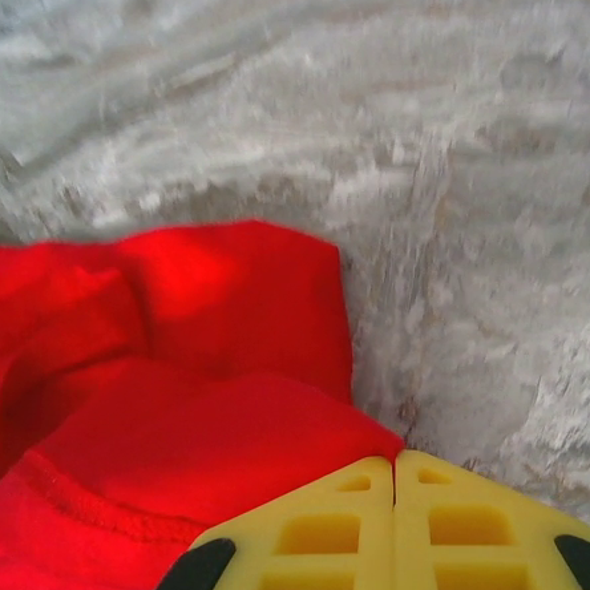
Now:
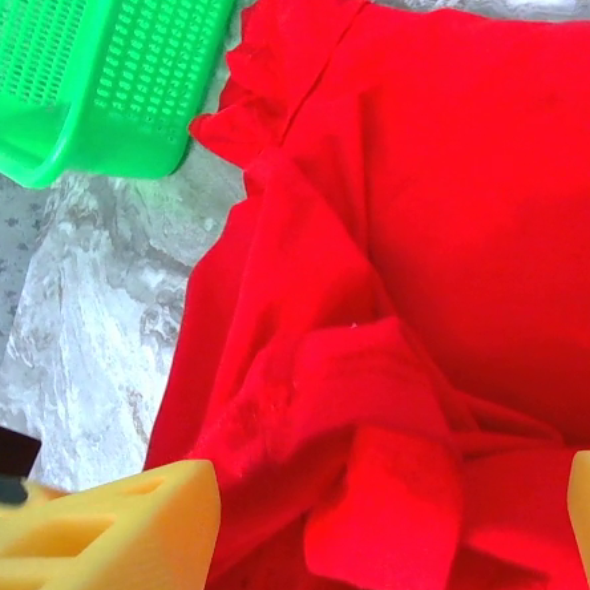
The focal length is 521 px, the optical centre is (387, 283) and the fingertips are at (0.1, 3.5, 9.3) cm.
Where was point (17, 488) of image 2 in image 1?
out of view
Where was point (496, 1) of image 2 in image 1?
[86, 227]
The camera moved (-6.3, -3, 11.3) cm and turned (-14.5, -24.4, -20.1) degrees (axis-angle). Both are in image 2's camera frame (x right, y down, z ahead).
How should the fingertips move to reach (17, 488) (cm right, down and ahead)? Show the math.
Match in image 1: out of view, so can't triangulate
Depth ≈ 12.3 cm
Right of the camera = (x - centre x) · depth / focal length = (17 - 387) · 12.3 / 521 = -8.7 cm
Down from the camera = (y - centre y) · depth / focal length = (488 - 283) · 12.3 / 521 = 4.8 cm
Offset = (right, down, depth) - fingertips = (-8.7, 4.8, 12.3) - (0.1, 3.5, 9.3) = (-8.8, 1.3, 3.0) cm
Between the fingers? no
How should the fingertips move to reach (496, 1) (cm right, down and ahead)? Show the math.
Match in image 1: (86, 227)
Lens distortion: small
With the camera's turn undone = (86, 227) rotated by (14.5, 24.4, 20.1) degrees = (377, 44)
Disparity in x = 377 - 496 = -119 px
Pixels from centre = 377 - 387 = -10 px
Depth = (focal length · move right - pixels from centre · move ahead) / disparity = (521 · (-6.3) - (-10) · 11.3) / (-119) = (-3282.3 - (-113)) / (-119) = -3169.3 / (-119) = 26.6 cm
Right of the camera = (x - centre x) · depth / focal length = (496 - 387) · 26.6 / 521 = 5.6 cm
Down from the camera = (y - centre y) · depth / focal length = (1 - 283) · 26.6 / 521 = -14.4 cm
Offset = (right, down, depth) - fingertips = (5.6, -14.4, 26.6) - (0.1, 3.5, 9.3) = (5.5, -17.9, 17.3) cm
Between the fingers? no
